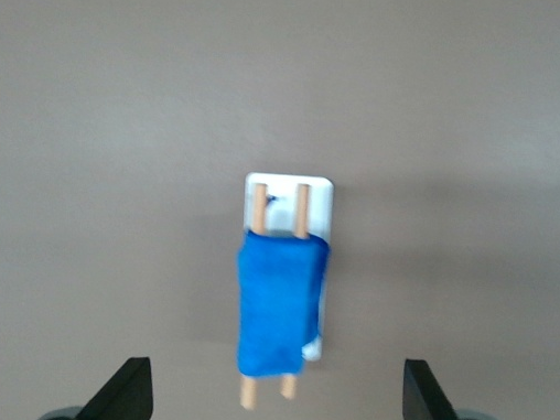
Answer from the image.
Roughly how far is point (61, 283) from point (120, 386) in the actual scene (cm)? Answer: 53.4 cm
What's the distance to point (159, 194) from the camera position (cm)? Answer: 57.0 cm
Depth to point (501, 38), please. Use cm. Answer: 50.3 cm
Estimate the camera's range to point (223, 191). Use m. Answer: 0.560 m
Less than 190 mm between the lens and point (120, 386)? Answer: yes
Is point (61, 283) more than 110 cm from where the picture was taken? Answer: no
